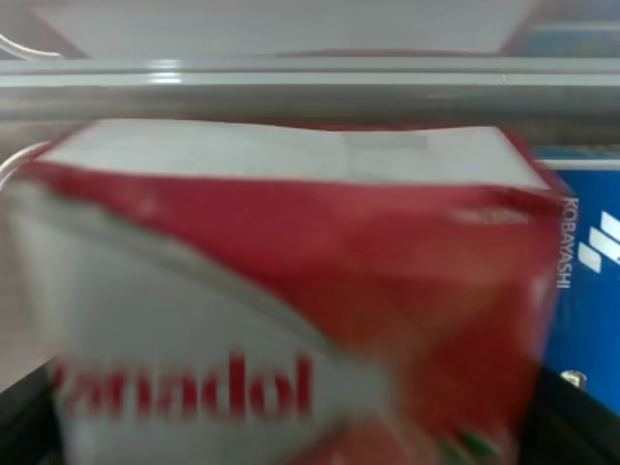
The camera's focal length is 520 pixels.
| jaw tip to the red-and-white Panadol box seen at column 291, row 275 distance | 41 millimeters. |
